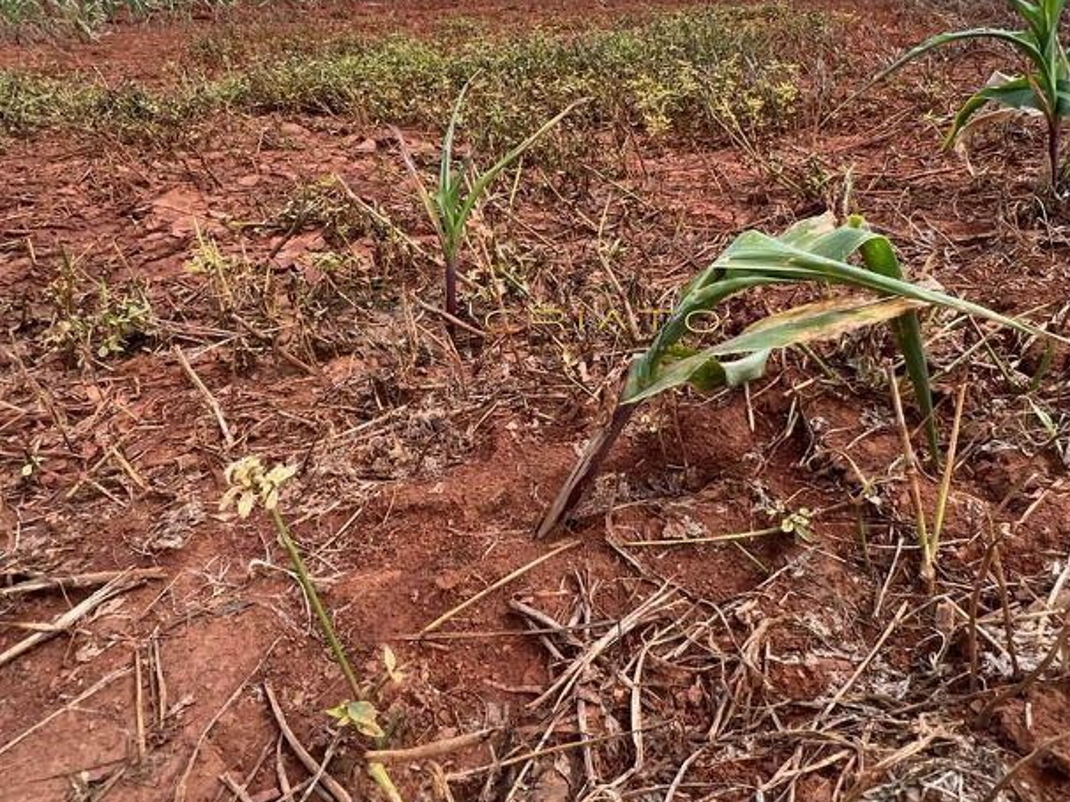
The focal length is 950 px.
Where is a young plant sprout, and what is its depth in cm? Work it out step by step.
Position in the image: (790, 327)
Edge pixels: (537, 530), (901, 271)
Apparent size = √((901 − 537)² + (530 − 271)²) = 447 px
True size ≈ 31.6 cm
Distance from the camera = focal length × true size ÷ apparent size = 950 × 31.6 ÷ 447 = 67.2 cm
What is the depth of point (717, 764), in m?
0.642
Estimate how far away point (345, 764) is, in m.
0.661
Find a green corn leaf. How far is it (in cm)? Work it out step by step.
Position in the image: (761, 347)
Edge pixels: (624, 396), (920, 301)
Apparent size = √((920 − 624)² + (396 − 301)²) = 311 px
True size ≈ 22.3 cm
Distance from the camera = focal length × true size ÷ apparent size = 950 × 22.3 ÷ 311 = 68.1 cm
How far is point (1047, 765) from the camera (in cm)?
59.9
